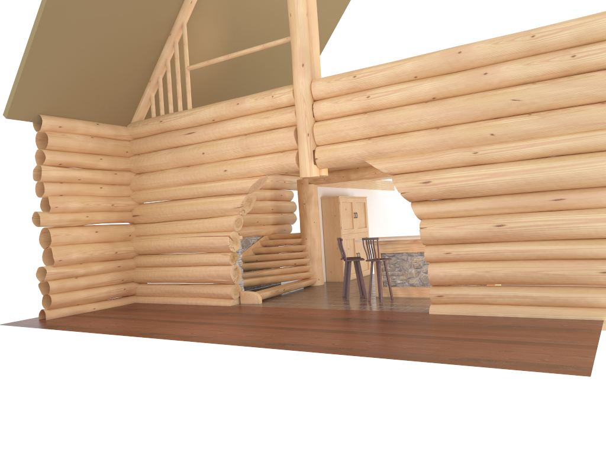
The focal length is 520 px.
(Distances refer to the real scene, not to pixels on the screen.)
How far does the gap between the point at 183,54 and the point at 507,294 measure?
9401mm

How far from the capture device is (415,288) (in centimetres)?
1099

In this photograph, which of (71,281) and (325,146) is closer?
(325,146)

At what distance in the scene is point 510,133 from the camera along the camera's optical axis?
8298 millimetres

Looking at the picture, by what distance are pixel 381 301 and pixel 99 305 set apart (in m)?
6.53

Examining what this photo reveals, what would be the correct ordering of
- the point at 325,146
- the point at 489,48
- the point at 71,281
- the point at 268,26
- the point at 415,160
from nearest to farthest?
the point at 489,48 → the point at 415,160 → the point at 325,146 → the point at 71,281 → the point at 268,26

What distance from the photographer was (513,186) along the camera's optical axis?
8.30m

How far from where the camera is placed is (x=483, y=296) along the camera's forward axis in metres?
8.61

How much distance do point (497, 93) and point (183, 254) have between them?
25.0 ft

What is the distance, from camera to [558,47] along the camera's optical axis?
8030 mm

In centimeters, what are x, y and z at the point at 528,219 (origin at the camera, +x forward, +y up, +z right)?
(821, 12, 353)

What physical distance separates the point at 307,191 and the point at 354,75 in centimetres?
493

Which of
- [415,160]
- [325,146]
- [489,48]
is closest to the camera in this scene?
[489,48]

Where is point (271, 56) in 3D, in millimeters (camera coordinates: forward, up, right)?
(15399, 5010, -912)

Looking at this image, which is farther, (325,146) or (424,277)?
(424,277)

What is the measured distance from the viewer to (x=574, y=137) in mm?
7870

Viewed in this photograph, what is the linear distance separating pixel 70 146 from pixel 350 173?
6665 millimetres

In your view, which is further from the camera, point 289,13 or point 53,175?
point 53,175

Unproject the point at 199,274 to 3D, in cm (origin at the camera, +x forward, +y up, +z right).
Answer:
(1192, -107, -236)

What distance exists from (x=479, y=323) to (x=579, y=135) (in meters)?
3.19

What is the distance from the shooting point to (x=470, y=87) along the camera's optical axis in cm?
872

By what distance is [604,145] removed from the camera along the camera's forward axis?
7686mm

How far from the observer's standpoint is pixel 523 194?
8.38 meters
